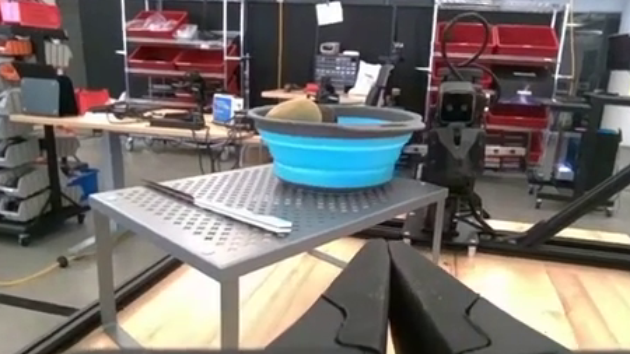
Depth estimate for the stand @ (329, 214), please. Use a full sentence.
Along the camera's viewing axis, the stand @ (329, 214) is 43 cm out.
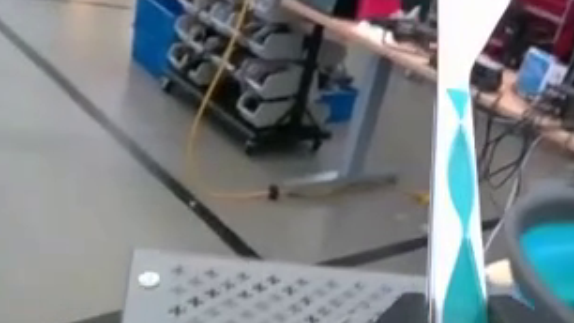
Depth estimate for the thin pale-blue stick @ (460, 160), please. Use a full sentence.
Along the camera's viewing axis, the thin pale-blue stick @ (460, 160) is 11 cm out.
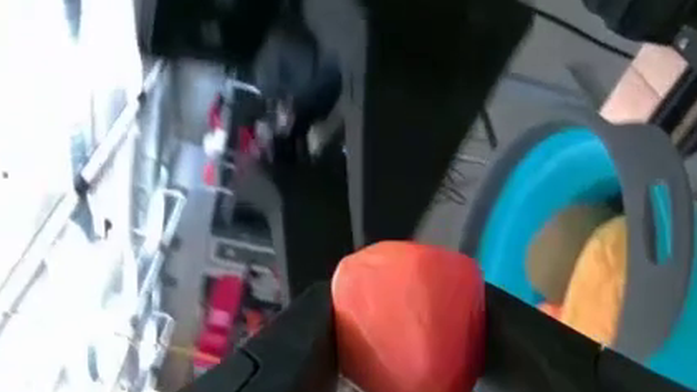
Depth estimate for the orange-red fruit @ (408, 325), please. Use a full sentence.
Along the camera's viewing axis, the orange-red fruit @ (408, 325) is 8 cm out.
